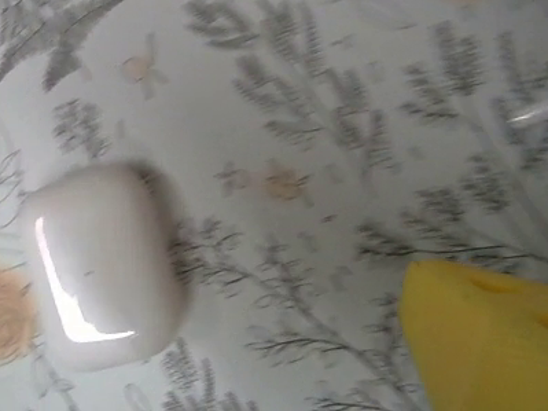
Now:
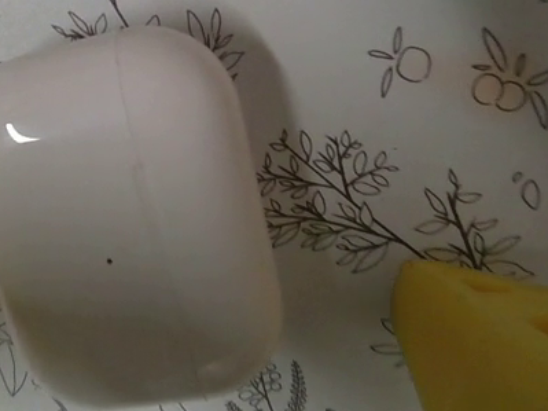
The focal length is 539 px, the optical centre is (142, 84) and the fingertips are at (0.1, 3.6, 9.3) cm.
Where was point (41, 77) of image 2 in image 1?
[57, 190]
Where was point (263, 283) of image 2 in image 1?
[165, 286]
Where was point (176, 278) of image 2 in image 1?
[119, 281]
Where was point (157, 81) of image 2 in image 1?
[108, 188]
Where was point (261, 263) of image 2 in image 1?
[164, 276]
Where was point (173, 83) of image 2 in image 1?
[115, 188]
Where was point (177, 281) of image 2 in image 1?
[120, 283]
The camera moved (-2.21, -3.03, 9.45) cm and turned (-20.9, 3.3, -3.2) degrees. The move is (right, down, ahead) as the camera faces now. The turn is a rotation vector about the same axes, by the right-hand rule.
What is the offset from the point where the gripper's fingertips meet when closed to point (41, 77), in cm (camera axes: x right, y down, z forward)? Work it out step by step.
Same point in image 1: (57, 190)
Lens distortion: small
Corrected for the turn = (57, 190) rotated by (20.9, -3.3, 3.2) degrees = (25, -15)
Disparity in y = -15 − 77 = -92 px
Pixels from centre = -15 − 84 = -99 px
Depth = (focal length × move down − pixels from centre × move ahead) / disparity = (539 × (-3.03) − (-99) × 9.45) / (-92) = (-1633.17 − (-935.55)) / (-92) = -697.62 / (-92) = 7.6 cm
Right of the camera = (x − centre x) × depth / focal length = (41 − 142) × 7.6 / 539 = -1.4 cm
Down from the camera = (y − centre y) × depth / focal length = (77 − 84) × 7.6 / 539 = -0.1 cm
From the fingertips = (right, down, depth) − fingertips = (-1.4, -0.1, 7.6) − (0.1, 3.6, 9.3) = (-1.5, -3.7, -1.7) cm
Would the fingertips close on that exact spot? no
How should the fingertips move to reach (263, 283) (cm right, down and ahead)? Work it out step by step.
Same point in image 1: (165, 286)
Lens distortion: small
Corrected for the turn = (165, 286) rotated by (20.9, -3.3, 3.2) degrees = (128, 81)
Disparity in y = 81 − 283 = -202 px
Pixels from centre = 81 − 84 = -3 px
Depth = (focal length × move down − pixels from centre × move ahead) / disparity = (539 × (-3.03) − (-3) × 9.45) / (-202) = (-1633.17 − (-28.35)) / (-202) = -1604.82 / (-202) = 7.9 cm
Right of the camera = (x − centre x) × depth / focal length = (263 − 142) × 7.9 / 539 = 1.8 cm
Down from the camera = (y − centre y) × depth / focal length = (283 − 84) × 7.9 / 539 = 2.9 cm
From the fingertips = (right, down, depth) − fingertips = (1.8, 2.9, 7.9) − (0.1, 3.6, 9.3) = (1.7, -0.7, -1.4) cm
Would the fingertips close on that exact spot? maybe
